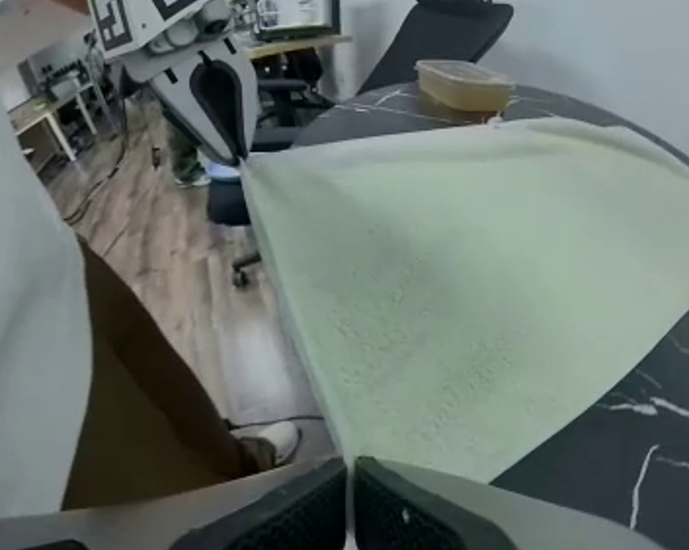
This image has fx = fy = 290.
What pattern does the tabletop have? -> white marble-like veins on black
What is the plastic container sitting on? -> the dark round table
please estimate depth for point column 604, row 260
Round it. -> Around 17 centimeters.
Tell me the distance from the viewpoint to the towel at pixel column 494, row 270. Round it. -> 17 centimeters.
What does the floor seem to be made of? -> The floor seems to be made of wood or wood-look planks.
What is the distance between the camera and point column 153, row 277? Round it. -> 127 centimeters or so.
